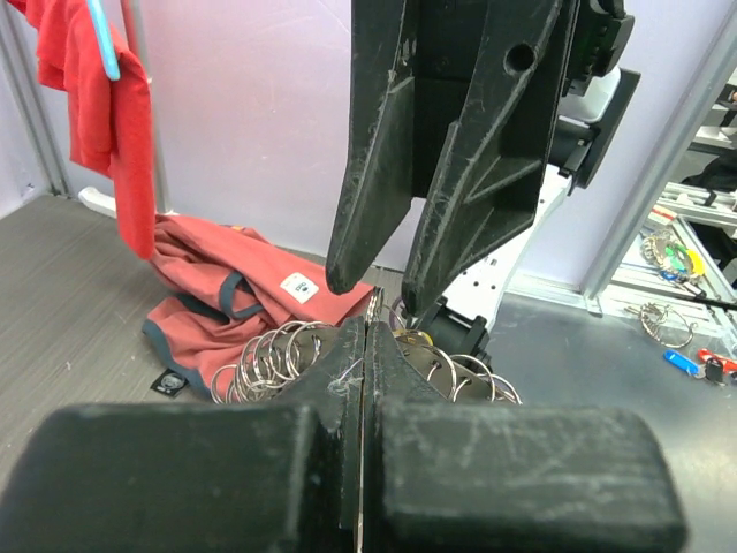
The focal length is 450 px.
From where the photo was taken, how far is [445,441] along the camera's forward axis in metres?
0.034

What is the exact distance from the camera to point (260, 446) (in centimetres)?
3.4

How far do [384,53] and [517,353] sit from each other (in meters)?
0.581

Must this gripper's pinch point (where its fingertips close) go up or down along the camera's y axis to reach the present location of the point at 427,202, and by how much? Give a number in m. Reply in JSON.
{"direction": "up", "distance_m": 0.039}

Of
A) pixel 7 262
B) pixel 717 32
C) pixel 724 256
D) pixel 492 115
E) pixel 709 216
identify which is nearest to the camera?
pixel 492 115

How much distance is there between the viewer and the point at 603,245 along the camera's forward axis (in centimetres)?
73.3

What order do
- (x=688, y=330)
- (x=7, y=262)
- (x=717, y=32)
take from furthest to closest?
(x=688, y=330) > (x=7, y=262) > (x=717, y=32)

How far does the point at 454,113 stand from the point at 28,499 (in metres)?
0.170

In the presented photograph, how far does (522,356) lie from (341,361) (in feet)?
1.958

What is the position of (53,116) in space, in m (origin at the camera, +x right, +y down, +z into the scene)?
(-0.552, -0.283, 0.779)

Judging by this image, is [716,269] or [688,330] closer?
[688,330]

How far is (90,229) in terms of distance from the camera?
2.495ft

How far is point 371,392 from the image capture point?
3.41 inches

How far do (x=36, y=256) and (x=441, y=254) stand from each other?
77.4 centimetres

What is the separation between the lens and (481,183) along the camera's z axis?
149 mm

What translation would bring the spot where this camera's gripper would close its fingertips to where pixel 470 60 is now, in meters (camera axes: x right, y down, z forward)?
(0.039, -0.095, 0.010)

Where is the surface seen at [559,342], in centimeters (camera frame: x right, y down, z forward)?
(28.9, 9.7, 68.2)

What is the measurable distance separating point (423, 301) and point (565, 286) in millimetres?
736

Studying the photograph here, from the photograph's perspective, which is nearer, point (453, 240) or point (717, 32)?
point (453, 240)

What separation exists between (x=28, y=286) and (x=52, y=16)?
1.237 feet

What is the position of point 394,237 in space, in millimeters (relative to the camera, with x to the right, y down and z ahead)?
(45, -71, 783)

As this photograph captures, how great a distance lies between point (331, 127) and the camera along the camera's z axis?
0.702m

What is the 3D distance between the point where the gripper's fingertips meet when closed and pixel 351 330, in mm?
16

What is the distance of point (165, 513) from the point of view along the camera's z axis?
0.031 m

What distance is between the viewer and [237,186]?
0.792m

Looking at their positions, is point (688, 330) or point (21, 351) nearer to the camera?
point (21, 351)

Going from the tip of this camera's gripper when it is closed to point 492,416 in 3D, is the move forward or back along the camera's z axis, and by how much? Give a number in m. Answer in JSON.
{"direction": "back", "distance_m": 0.114}
